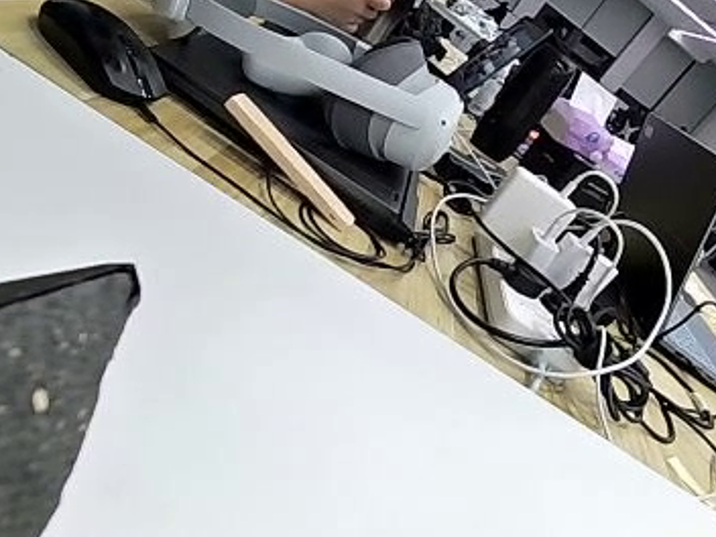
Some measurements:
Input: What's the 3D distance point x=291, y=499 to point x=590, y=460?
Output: 24.5 cm
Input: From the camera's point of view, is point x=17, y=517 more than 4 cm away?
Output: Yes
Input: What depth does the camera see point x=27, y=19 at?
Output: 48.2 cm
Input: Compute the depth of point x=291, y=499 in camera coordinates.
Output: 25.9 cm
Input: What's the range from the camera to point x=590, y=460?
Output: 41.1 cm
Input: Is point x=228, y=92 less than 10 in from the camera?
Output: No
